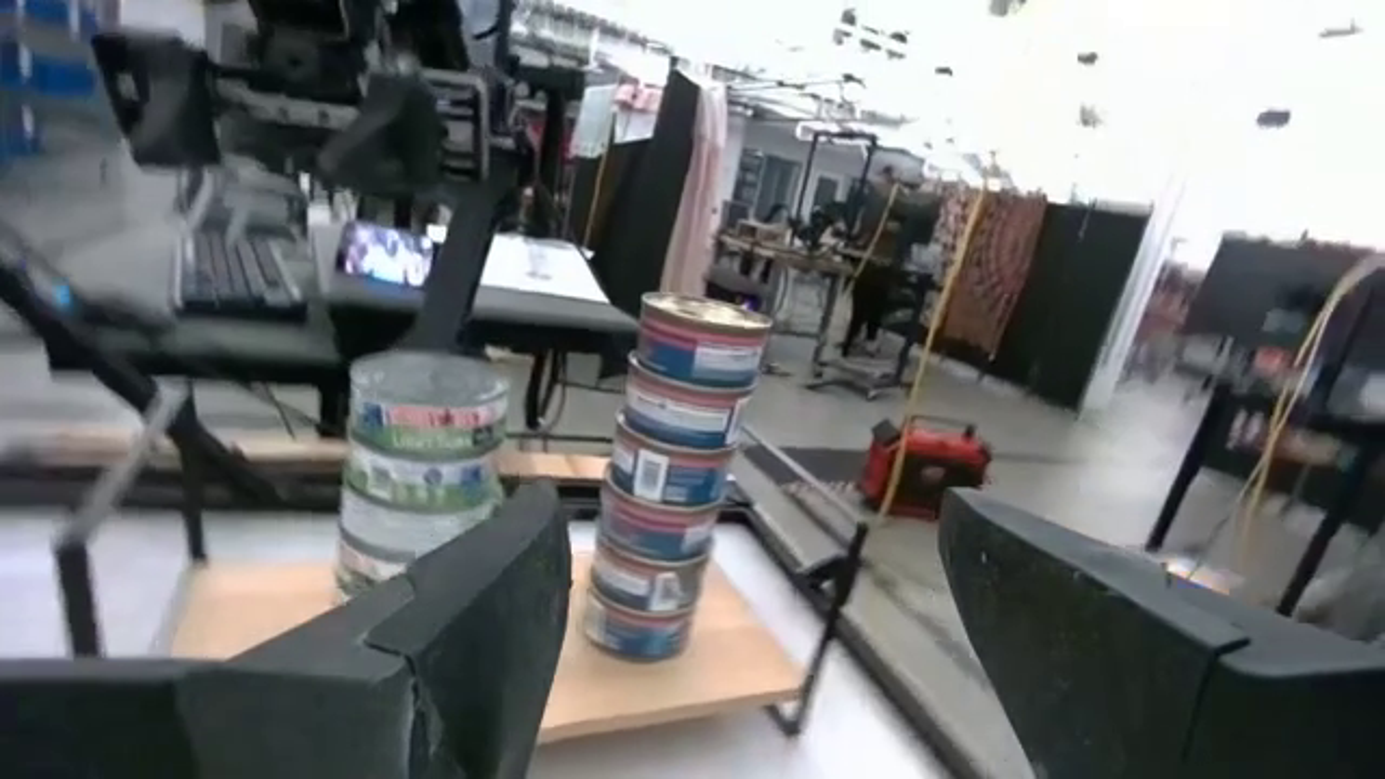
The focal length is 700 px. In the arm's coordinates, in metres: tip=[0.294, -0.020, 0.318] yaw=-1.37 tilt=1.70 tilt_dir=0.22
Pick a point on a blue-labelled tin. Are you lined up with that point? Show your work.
Blue-labelled tin: at (665, 474)
Going straight down, the gripper lands: below the picture
Error right in the picture ≈ -0.017 m
Error up in the picture ≈ 0.324 m
Picture right, in the arm's axes = (cos(yaw), sin(yaw)) = (cos(-1.37), sin(-1.37)) = (0.199, -0.980)
Picture up, in the arm's axes = (-sin(yaw), cos(yaw)) = (0.980, 0.199)
Move = error right · picture right + error up · picture up = -0.017 · (0.199, -0.980) + 0.324 · (0.980, 0.199) = (0.314, 0.081) m
Target = tip + move = (0.294, -0.020) + (0.314, 0.081) = (0.608, 0.061) m
Length of the move = √(0.314² + 0.081²) = 0.324 m
Lined up (within 0.02 m)? 0.324 ≥ 0.02, so no
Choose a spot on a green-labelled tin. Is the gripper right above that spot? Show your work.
Green-labelled tin: at (436, 485)
Going straight down, the gripper lands: below the picture
Error right in the picture ≈ -0.140 m
Error up in the picture ≈ 0.254 m
Picture right, in the arm's axes = (cos(yaw), sin(yaw)) = (cos(-1.37), sin(-1.37)) = (0.199, -0.980)
Picture up, in the arm's axes = (-sin(yaw), cos(yaw)) = (0.980, 0.199)
Move = error right · picture right + error up · picture up = -0.140 · (0.199, -0.980) + 0.254 · (0.980, 0.199) = (0.221, 0.188) m
Target = tip + move = (0.294, -0.020) + (0.221, 0.188) = (0.515, 0.168) m
Length of the move = √(0.221² + 0.188²) = 0.290 m
Lined up (within 0.02 m)? 0.290 ≥ 0.02, so no
